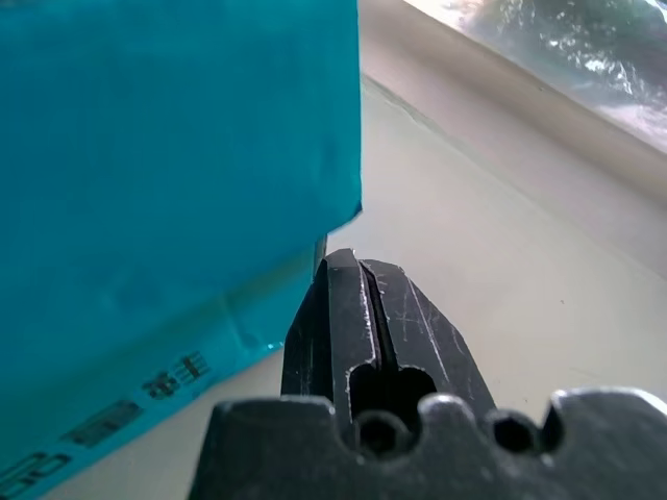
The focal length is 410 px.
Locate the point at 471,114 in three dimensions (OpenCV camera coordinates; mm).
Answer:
(75, -71, 213)

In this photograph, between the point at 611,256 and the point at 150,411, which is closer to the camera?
the point at 150,411

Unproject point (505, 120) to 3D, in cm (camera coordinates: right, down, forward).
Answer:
(9.2, -6.7, 21.2)

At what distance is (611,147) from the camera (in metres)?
0.21

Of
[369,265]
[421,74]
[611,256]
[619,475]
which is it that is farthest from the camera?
[421,74]

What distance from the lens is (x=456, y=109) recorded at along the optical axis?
8.42 inches

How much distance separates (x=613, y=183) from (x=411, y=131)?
0.10 meters

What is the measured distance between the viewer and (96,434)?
0.344ft

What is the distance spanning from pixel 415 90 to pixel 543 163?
76mm

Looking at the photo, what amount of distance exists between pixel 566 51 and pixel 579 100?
0.03 meters

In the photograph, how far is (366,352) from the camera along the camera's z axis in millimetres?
64

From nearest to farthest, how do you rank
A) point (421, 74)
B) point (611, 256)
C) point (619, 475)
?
1. point (619, 475)
2. point (611, 256)
3. point (421, 74)

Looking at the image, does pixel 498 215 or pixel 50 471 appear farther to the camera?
pixel 498 215

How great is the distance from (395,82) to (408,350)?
0.19 meters

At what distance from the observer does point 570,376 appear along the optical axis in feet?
0.43

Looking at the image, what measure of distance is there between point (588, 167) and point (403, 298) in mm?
171

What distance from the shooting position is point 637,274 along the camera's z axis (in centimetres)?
15.8

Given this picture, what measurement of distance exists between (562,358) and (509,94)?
0.509 ft

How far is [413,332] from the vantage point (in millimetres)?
69

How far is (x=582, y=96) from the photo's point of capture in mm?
212

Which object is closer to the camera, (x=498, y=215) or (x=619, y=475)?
(x=619, y=475)

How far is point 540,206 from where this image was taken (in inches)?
6.98

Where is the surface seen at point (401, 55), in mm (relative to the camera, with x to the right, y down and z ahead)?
(43, -114, 241)
